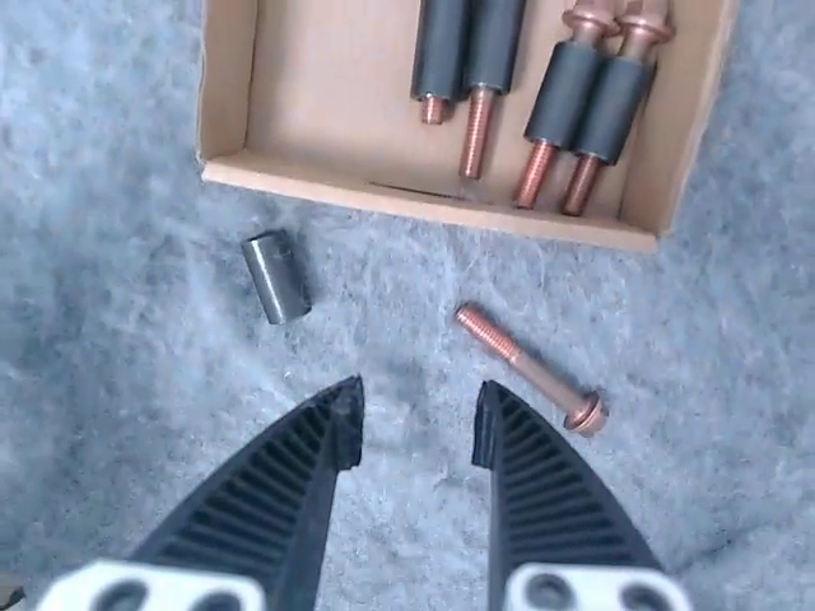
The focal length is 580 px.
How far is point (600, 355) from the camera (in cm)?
24.5
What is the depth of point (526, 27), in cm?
22.6
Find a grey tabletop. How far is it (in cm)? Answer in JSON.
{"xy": [115, 381], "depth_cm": 25.6}
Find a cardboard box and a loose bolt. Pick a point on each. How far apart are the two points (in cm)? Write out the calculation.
Cardboard box: at (224, 91), depth ≈ 21.5 cm
Loose bolt: at (530, 369), depth ≈ 24.2 cm
Difference in the image plane ≈ 16.0 cm
Depth difference = 24.2 - 21.5 = 2.7 cm
Distance = √(difference in the image plane² + depth difference²) = √(16.0² + 2.7²) = 16.2 cm
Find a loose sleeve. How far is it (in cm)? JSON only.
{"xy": [278, 276], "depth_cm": 23.0}
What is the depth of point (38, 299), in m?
0.252
